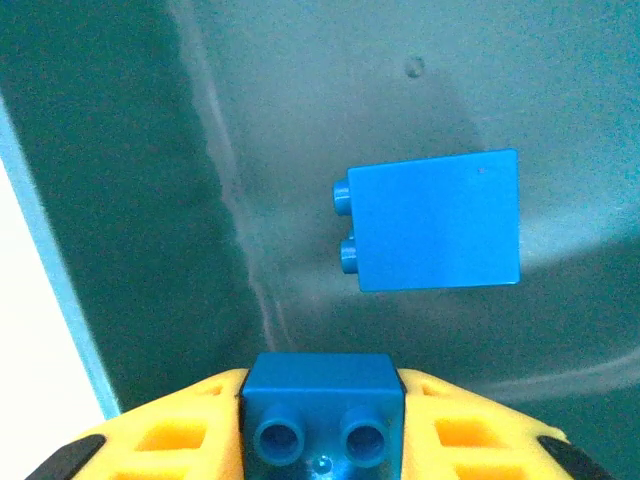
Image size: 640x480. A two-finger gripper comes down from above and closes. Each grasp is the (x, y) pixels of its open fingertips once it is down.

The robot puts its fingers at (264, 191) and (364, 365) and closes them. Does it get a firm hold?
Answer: No

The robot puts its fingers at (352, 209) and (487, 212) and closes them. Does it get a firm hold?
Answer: No

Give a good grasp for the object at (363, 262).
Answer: [[412, 116], [423, 300]]

